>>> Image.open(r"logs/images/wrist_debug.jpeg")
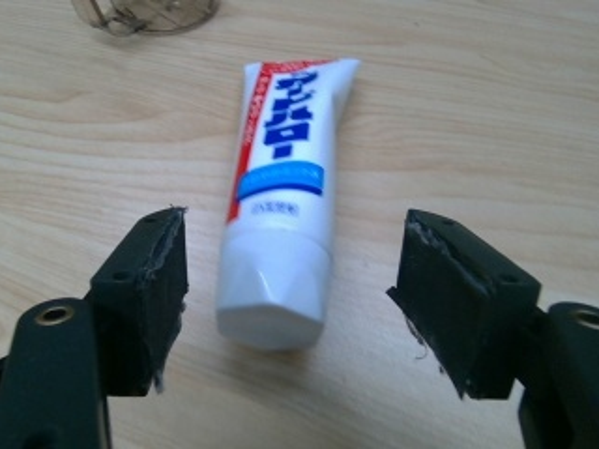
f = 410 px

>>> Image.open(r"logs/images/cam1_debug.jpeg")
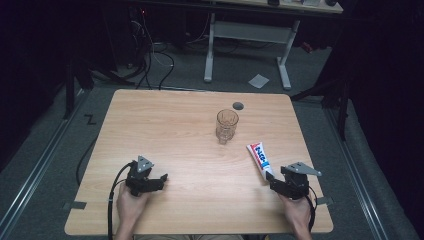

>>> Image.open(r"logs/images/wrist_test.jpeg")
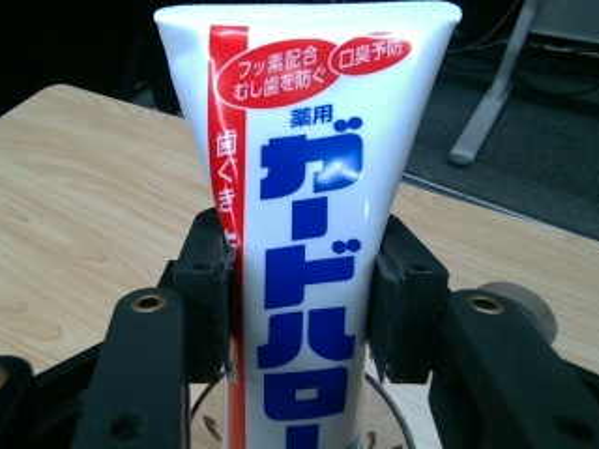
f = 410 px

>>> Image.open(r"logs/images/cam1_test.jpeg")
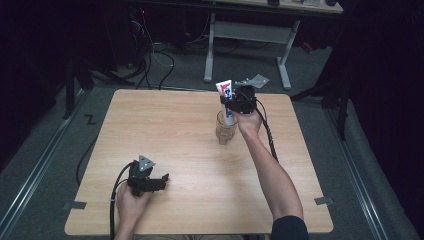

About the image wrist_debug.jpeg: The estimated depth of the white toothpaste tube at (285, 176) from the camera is 0.14 m.
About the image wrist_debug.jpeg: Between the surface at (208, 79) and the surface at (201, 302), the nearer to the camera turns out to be the surface at (201, 302).
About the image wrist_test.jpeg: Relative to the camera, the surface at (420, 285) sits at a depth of 0.08 m.
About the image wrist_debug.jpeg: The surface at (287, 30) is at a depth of 0.26 m.
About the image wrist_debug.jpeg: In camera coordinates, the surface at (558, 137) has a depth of 0.21 m.
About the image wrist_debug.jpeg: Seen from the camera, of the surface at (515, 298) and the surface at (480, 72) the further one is the surface at (480, 72).
